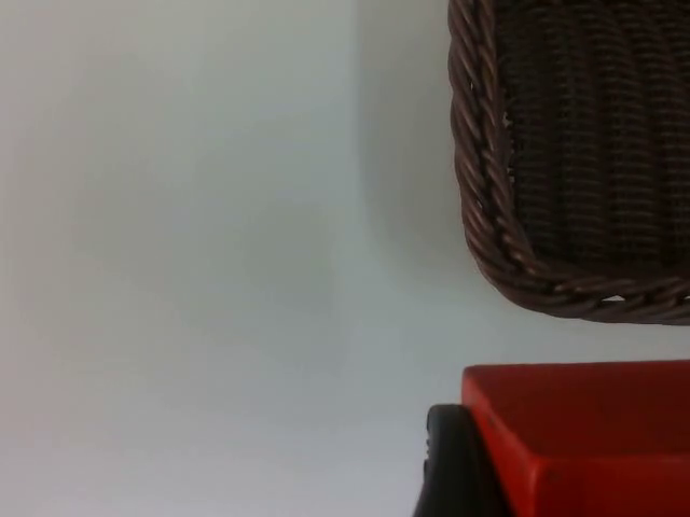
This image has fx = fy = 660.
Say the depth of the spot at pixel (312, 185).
It's roughly 29 centimetres from the lens.
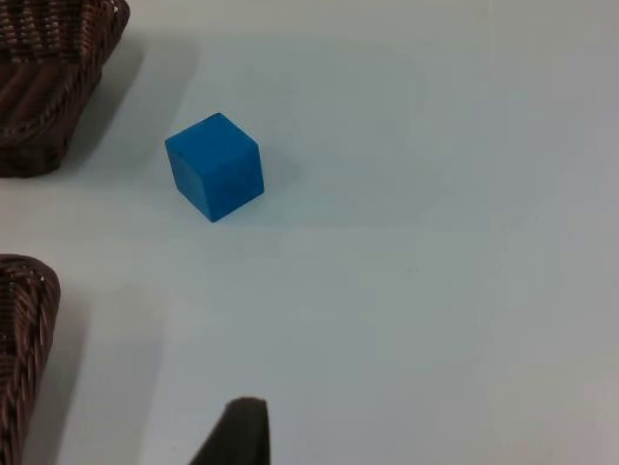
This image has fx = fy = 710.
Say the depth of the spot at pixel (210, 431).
It's roughly 41 centimetres from the lens.
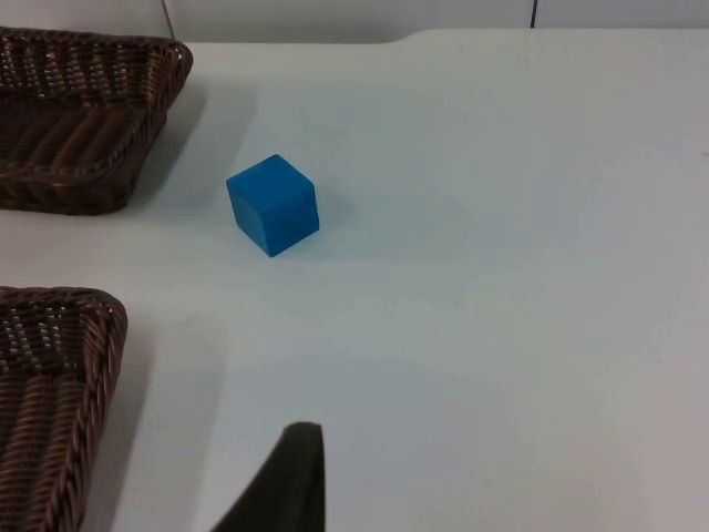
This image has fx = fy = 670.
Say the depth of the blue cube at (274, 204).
It's roughly 50 centimetres from the lens.
